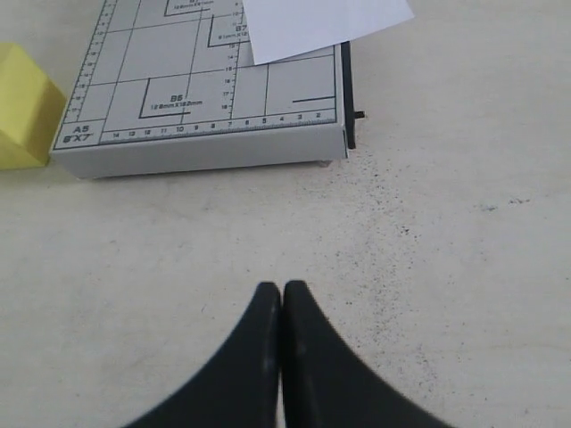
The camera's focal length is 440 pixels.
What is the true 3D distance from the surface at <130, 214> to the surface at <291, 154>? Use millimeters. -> I get 110 mm.
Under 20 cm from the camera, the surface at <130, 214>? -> no
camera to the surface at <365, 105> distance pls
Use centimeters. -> The depth is 28.5 cm.
